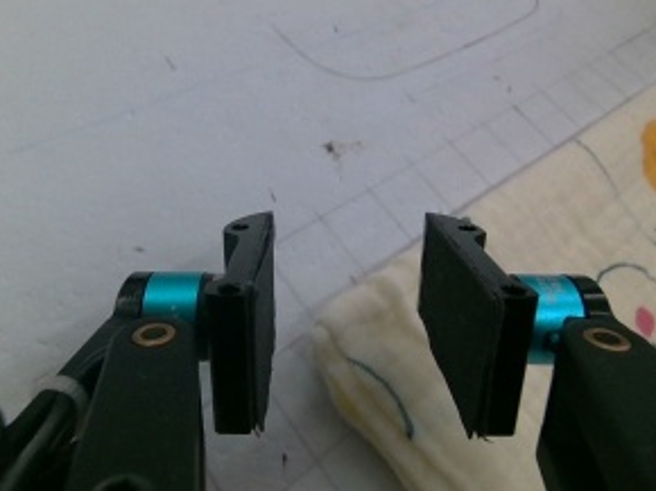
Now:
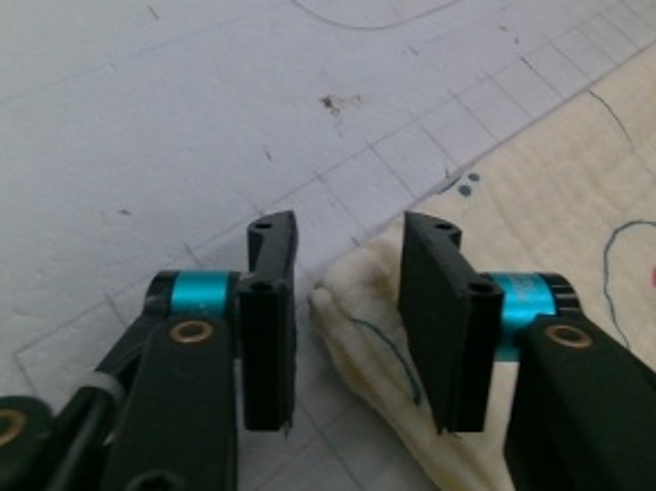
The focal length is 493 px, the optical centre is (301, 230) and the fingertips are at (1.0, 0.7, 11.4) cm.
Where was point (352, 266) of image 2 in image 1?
[350, 303]
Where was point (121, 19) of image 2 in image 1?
[140, 69]
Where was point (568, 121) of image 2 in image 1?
[556, 168]
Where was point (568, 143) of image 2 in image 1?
[556, 189]
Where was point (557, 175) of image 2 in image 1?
[544, 219]
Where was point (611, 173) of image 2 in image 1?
[596, 218]
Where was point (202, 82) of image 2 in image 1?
[213, 128]
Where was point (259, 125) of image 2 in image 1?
[265, 169]
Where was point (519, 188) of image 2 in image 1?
[508, 231]
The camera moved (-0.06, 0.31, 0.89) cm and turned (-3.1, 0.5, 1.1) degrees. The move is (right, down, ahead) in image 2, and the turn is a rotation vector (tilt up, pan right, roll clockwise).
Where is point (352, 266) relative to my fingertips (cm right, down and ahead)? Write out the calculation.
Match in image 1: (350, 303)
Lens distortion: small
Without the rotation = (350, 303) rotated by (3.1, -0.5, -1.1) degrees = (346, 275)
Disparity in y = 275 − 266 = 9 px, too small to triangulate
Depth ≈ 9.7 cm
Right of the camera = (x − centre x) × depth ÷ focal length = (352 − 301) × 9.7 ÷ 493 = 1.0 cm
Down from the camera = (y − centre y) × depth ÷ focal length = (266 − 230) × 9.7 ÷ 493 = 0.7 cm
From the fingertips = (right, down, depth) − fingertips = (1.0, 0.7, 9.7) − (1.0, 0.7, 11.4) = (0.0, 0.0, -1.7) cm
Between the fingers? yes
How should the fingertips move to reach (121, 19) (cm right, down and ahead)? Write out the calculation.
Match in image 1: (140, 69)
Lens distortion: small
Without the rotation = (140, 69) rotated by (3.1, -0.5, -1.1) degrees = (129, 42)
Disparity in y = 42 − 19 = 23 px
Pixels from centre = 42 − 230 = -188 px
Depth = (focal length × move down − pixels from centre × move ahead) ÷ disparity = (493 × 0.31 − (-188) × 0.89) ÷ 23 = (152.83 − (-167.32)) ÷ 23 = 320.15 ÷ 23 = 13.9 cm
Right of the camera = (x − centre x) × depth ÷ focal length = (121 − 301) × 13.9 ÷ 493 = -5.1 cm
Down from the camera = (y − centre y) × depth ÷ focal length = (19 − 230) × 13.9 ÷ 493 = -5.9 cm
From the fingertips = (right, down, depth) − fingertips = (-5.1, -5.9, 13.9) − (1.0, 0.7, 11.4) = (-6.1, -6.6, 2.5) cm
Between the fingers? no
